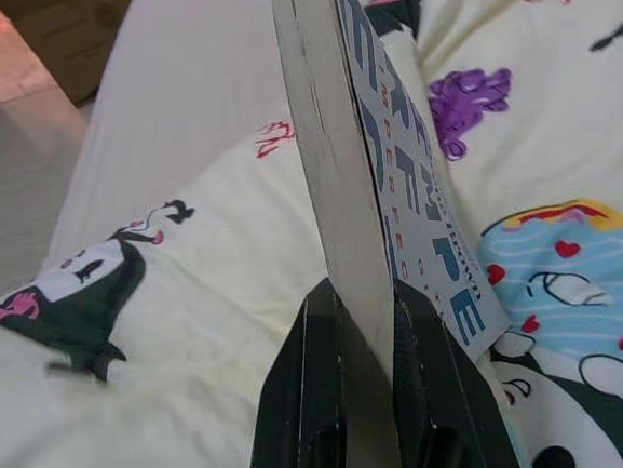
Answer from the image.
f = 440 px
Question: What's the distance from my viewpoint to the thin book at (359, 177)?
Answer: Approx. 0.097 m.

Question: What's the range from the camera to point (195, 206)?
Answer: Approx. 0.284 m.

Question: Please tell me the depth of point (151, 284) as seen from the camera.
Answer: Approx. 0.234 m.

